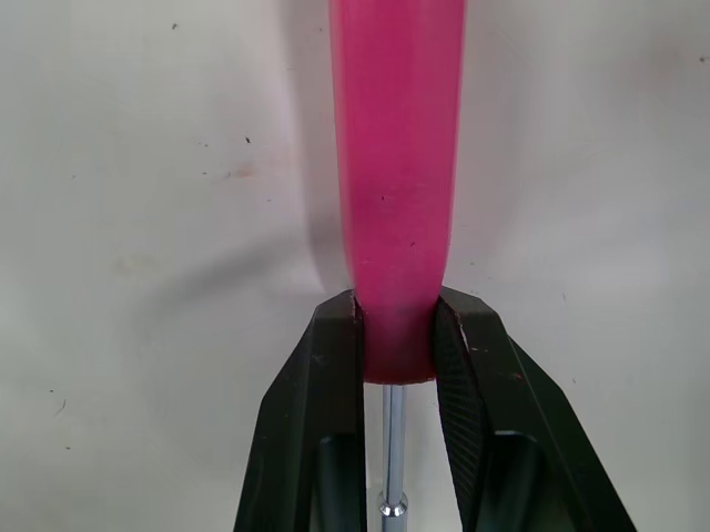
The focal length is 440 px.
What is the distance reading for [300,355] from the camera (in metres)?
0.070

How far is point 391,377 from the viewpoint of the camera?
88 mm

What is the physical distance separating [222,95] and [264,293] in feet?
0.151

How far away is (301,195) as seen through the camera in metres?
0.099

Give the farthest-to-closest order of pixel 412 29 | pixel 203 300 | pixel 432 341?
pixel 203 300
pixel 432 341
pixel 412 29

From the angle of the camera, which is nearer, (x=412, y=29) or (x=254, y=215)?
(x=412, y=29)

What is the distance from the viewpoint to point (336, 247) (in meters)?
0.103

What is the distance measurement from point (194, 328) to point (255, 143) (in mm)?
50

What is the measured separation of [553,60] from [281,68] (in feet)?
0.188

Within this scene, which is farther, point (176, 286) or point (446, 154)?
point (176, 286)

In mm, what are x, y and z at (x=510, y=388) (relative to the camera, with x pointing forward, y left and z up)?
(64, -23, -18)

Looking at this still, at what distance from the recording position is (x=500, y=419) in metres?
0.060

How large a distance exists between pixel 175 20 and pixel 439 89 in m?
0.057

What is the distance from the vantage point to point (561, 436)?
0.198ft

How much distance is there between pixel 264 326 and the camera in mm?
111

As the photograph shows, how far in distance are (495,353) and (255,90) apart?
0.071m

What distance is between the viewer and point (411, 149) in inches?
2.81

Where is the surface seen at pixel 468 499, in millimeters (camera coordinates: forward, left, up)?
(69, -18, -37)

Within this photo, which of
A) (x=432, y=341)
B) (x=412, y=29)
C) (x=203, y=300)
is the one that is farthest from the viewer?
(x=203, y=300)

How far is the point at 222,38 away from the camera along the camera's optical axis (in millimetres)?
89

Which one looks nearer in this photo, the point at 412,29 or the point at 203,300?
the point at 412,29

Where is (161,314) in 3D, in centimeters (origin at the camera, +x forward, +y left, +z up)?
(11.0, 4.9, -1.2)

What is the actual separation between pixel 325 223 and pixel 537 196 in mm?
49
